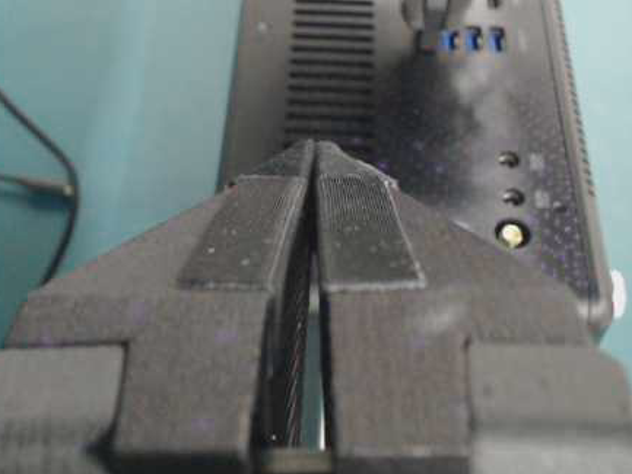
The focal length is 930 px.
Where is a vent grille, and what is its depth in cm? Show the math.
Pixel: (330, 79)
Opposite edges: (293, 17), (372, 18)
Size in the image = √((372 − 293)² + (18 − 17)²) = 79 px
True size ≈ 2.9 cm
Depth = focal length × true size / size in the image = 930 × 2.9 / 79 = 34.1 cm
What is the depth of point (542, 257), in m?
0.281
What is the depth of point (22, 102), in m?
0.567
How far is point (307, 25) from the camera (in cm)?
34.1
